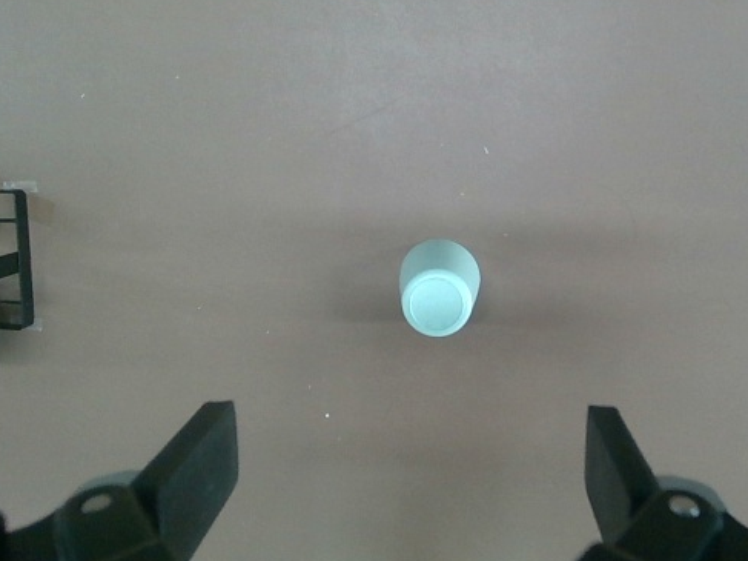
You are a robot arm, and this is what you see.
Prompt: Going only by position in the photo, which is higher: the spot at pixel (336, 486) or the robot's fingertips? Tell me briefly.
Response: In the photo, the robot's fingertips appear higher than the spot at pixel (336, 486).

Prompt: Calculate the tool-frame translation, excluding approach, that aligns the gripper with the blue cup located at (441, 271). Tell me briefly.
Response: It's 0.1 centimetres to the right and 3.1 centimetres down.

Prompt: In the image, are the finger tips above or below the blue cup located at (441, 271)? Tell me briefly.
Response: The finger tips appear below the blue cup located at (441, 271) in the image.

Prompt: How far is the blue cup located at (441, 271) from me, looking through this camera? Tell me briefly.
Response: I'd estimate 47.9 centimetres.

